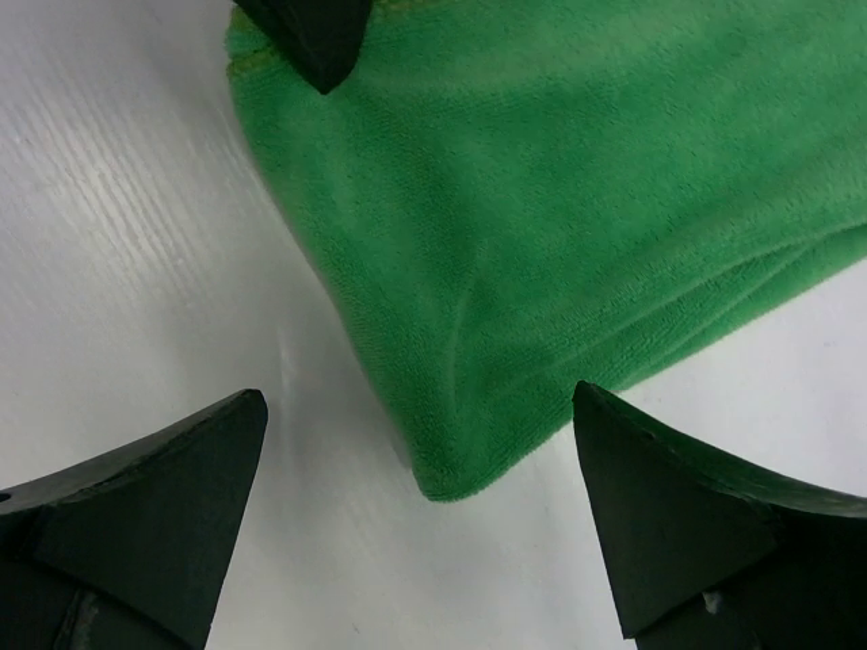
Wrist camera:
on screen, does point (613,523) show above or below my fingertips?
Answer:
below
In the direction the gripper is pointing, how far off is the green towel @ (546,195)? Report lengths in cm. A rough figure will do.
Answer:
6 cm
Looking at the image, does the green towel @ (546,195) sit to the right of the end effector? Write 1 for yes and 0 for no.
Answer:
1
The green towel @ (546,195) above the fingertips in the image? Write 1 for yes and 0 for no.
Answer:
1
